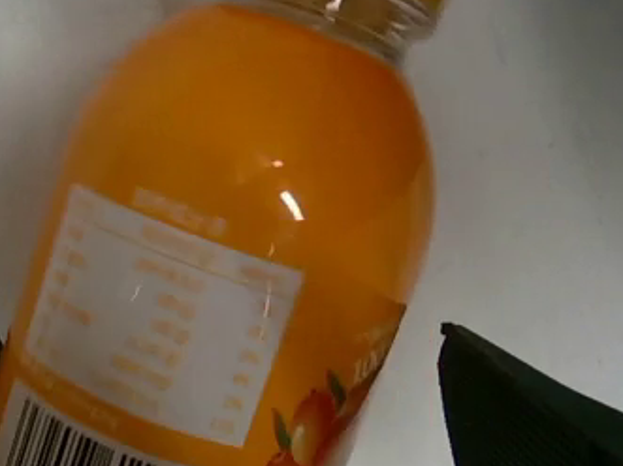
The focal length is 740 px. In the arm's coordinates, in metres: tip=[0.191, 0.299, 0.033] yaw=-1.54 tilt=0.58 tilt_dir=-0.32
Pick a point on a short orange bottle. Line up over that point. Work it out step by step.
Short orange bottle: pixel (230, 269)
Where the gripper would land: (217, 343)
Gap right in the picture ≈ -0.006 m
Gap up in the picture ≈ 0.031 m
Picture right, in the arm's axes = (cos(yaw), sin(yaw)) = (cos(-1.54), sin(-1.54)) = (0.031, -1.000)
Picture up, in the arm's axes = (-sin(yaw), cos(yaw)) = (1.000, 0.031)
Move = gap right × picture right + gap up × picture up = -0.006 × (0.031, -1.000) + 0.031 × (1.000, 0.031) = (0.031, 0.007) m
Goal = tip + move = (0.191, 0.299) + (0.031, 0.007) = (0.222, 0.306) m
Length of the move = √(0.031² + 0.007²) = 0.032 m
Lined up before moving (within 0.02 m)? 0.032 ≥ 0.02, so no
